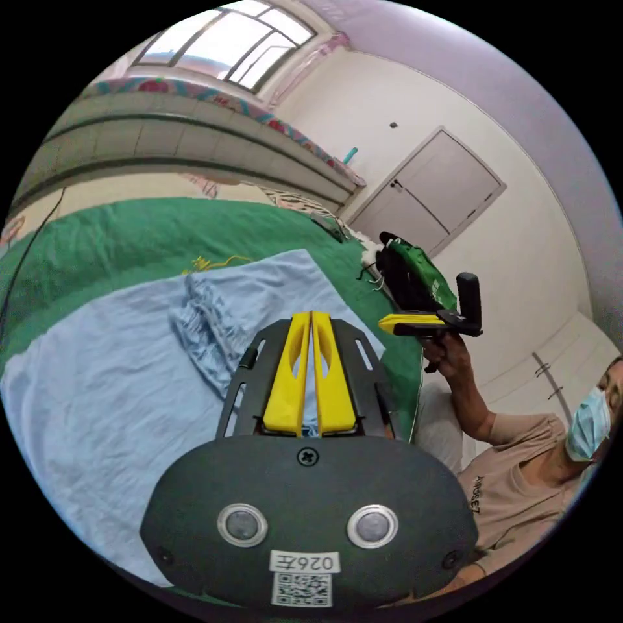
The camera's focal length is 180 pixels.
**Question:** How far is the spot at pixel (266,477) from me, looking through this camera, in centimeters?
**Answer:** 4.0cm.

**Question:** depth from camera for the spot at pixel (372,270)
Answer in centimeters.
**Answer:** 85.6cm.

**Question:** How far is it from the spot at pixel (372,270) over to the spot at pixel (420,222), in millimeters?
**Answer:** 2104mm.

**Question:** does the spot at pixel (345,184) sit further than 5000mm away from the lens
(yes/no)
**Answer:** No.

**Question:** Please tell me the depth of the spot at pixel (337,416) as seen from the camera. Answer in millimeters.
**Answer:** 65mm.

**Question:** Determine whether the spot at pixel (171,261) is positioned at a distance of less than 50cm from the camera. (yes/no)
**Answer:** Yes.

